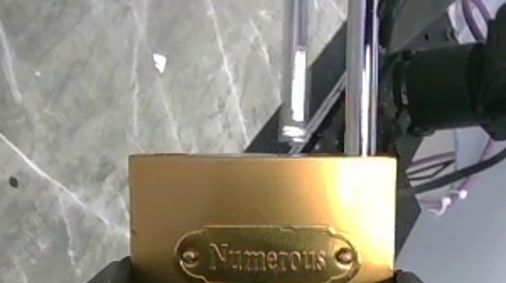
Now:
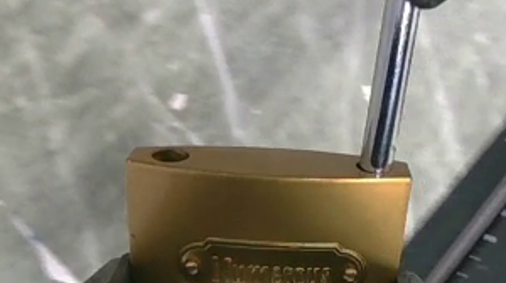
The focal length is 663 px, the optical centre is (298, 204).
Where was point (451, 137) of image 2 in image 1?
[237, 109]
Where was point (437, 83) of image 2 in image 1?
[224, 55]
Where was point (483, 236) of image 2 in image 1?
hidden
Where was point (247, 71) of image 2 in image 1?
[26, 29]
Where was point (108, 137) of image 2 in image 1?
out of view
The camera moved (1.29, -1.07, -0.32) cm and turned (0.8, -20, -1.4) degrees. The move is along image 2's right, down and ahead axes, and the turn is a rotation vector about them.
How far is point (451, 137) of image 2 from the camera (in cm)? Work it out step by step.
Match in image 1: (237, 109)
Lens distortion: small
Corrected for the turn = (237, 109) rotated by (-0.8, 20, 1.4) degrees = (475, 117)
Disparity in x = 475 - 451 = 24 px
Pixels from centre = 475 - 298 = 177 px
Depth = (focal length * move right - pixels from centre * move ahead) / disparity = (663 * 1.29 - 177 * (-0.32)) / 24 = (855.27 - (-56.64)) / 24 = 911.91 / 24 = 38.0 cm
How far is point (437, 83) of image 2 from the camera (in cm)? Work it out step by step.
Match in image 1: (224, 55)
Lens distortion: small
Corrected for the turn = (224, 55) rotated by (-0.8, 20, 1.4) degrees = (462, 62)
Disparity in x = 462 - 437 = 25 px
Pixels from centre = 462 - 298 = 164 px
Depth = (focal length * move right - pixels from centre * move ahead) / disparity = (663 * 1.29 - 164 * (-0.32)) / 25 = (855.27 - (-52.48)) / 25 = 907.75 / 25 = 36.3 cm
